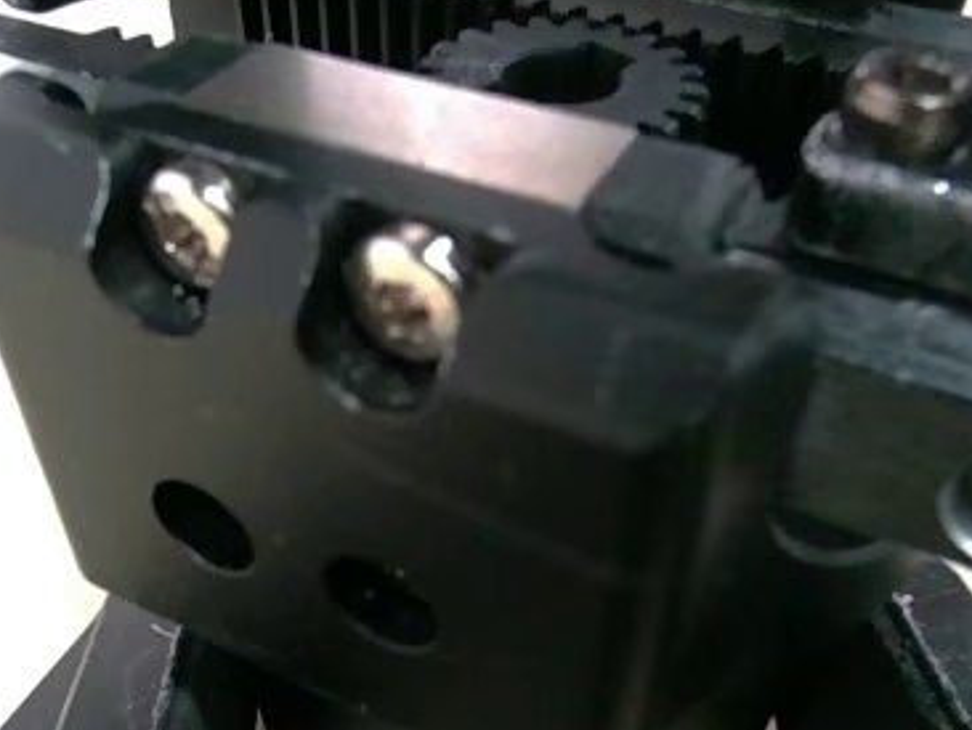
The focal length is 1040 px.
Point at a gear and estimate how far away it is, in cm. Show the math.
Position in the image: (598, 70)
Edge pixels: (457, 35), (707, 96)
Size in the image = √((707 - 457)² + (96 - 35)²) = 257 px
Physical size ≈ 1.6 cm
Depth = focal length × physical size / size in the image = 1040 × 1.6 / 257 = 6.5 cm
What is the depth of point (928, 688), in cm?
6.4
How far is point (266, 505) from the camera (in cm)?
5.2
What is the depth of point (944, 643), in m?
0.07
